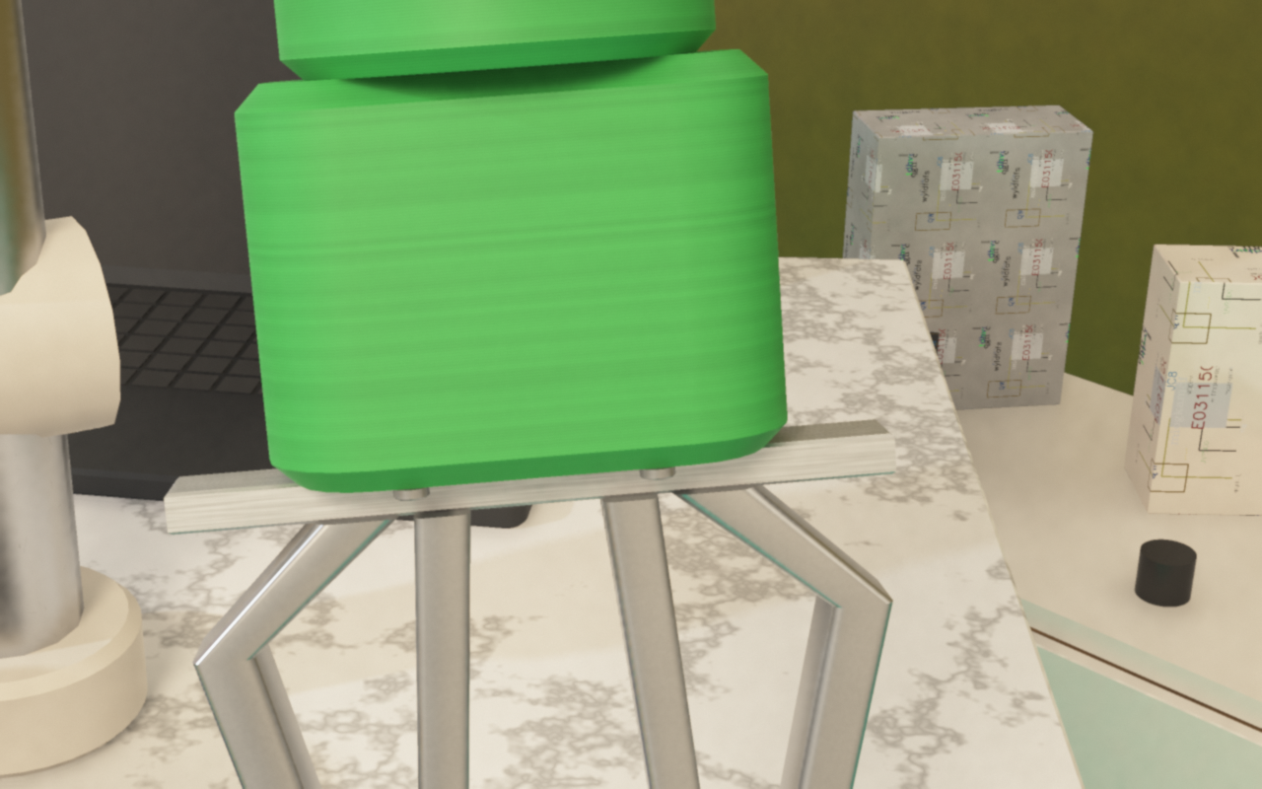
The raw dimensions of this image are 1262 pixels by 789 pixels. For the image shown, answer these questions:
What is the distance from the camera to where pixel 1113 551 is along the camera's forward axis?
4.282 ft

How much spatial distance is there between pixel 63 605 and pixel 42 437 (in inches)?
2.39

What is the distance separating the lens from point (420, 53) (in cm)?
25.9

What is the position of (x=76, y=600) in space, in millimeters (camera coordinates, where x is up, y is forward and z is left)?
(-67, 668, 181)

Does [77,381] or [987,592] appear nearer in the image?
[77,381]

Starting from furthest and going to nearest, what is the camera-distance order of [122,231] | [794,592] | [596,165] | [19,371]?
[122,231], [794,592], [19,371], [596,165]

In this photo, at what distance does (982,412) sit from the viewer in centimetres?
149.6

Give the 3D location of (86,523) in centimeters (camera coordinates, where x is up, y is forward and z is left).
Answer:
(-5.1, 81.0, 21.5)

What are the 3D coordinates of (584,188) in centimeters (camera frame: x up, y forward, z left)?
(2.7, 27.1, 0.6)

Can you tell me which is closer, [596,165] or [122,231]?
[596,165]

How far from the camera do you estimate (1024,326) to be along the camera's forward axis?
1.481 meters

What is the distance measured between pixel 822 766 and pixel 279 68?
75.2 cm

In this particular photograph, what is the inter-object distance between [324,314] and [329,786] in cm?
40.7

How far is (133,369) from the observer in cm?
91.7

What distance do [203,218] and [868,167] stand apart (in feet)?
1.871

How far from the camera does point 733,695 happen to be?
2.319 feet

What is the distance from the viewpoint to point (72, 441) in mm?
850

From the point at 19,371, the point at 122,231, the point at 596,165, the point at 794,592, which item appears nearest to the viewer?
the point at 596,165

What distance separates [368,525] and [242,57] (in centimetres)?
74.4

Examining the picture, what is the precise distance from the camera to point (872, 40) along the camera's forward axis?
2.983 meters

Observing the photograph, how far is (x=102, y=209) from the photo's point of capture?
101.1cm

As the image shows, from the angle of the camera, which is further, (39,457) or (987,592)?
(987,592)

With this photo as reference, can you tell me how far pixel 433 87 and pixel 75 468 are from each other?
0.597 metres
